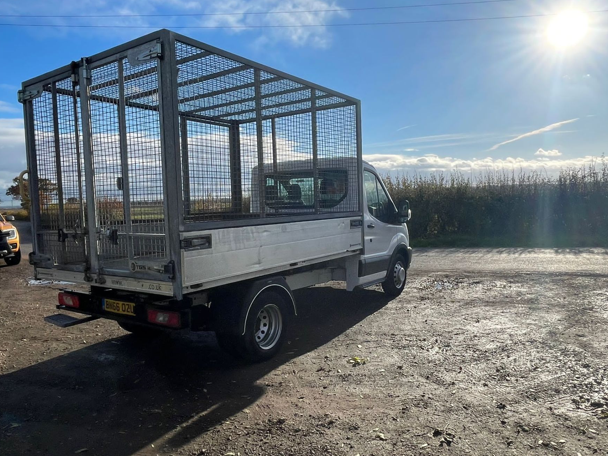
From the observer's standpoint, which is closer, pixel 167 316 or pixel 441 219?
pixel 167 316

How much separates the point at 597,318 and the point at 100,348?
21.7ft

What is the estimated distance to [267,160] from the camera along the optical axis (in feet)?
19.4

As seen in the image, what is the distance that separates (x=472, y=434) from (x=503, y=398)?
2.60ft

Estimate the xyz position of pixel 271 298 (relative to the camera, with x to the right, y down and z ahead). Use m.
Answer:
(-0.36, 0.78, 5.35)

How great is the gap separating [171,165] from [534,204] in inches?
712

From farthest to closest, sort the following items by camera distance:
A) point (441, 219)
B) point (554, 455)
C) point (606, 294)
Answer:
1. point (441, 219)
2. point (606, 294)
3. point (554, 455)

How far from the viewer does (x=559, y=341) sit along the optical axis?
576cm

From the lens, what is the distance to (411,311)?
24.8ft

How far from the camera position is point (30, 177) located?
17.9 ft

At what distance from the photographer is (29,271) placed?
1268cm

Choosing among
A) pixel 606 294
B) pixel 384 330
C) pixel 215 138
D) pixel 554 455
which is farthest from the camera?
pixel 606 294

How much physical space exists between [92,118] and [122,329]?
329 cm

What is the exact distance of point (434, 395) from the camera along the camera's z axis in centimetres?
429

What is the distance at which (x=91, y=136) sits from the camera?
15.6ft

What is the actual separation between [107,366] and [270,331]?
72.1 inches

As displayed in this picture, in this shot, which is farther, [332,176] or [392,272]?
[392,272]

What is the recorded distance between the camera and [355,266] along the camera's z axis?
24.0 ft

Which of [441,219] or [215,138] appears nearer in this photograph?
[215,138]

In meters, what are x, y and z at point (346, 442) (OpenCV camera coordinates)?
(0.30, 1.54, 3.47)

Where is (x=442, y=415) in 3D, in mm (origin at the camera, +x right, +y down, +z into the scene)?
(1100, 1496, 3874)

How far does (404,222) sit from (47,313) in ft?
20.4

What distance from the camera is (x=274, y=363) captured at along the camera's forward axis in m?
5.30
